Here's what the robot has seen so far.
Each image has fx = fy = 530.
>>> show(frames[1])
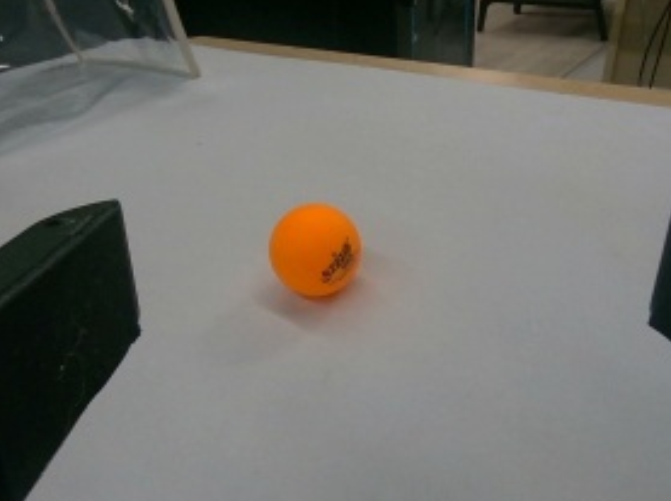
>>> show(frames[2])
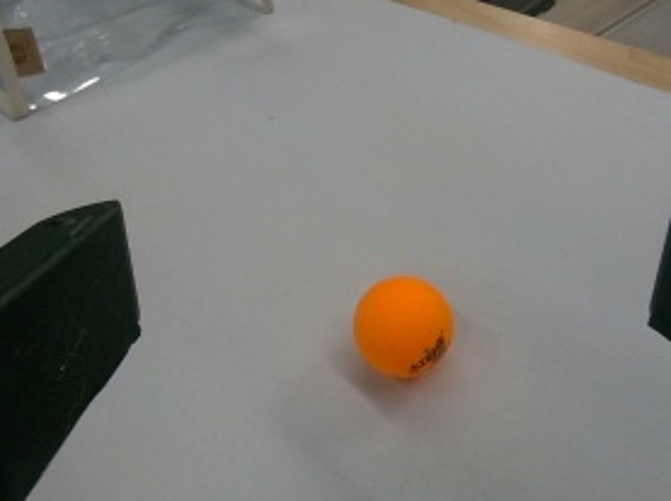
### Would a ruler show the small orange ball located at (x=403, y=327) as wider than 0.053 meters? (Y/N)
N

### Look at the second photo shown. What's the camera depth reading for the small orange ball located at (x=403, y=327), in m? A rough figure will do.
0.20

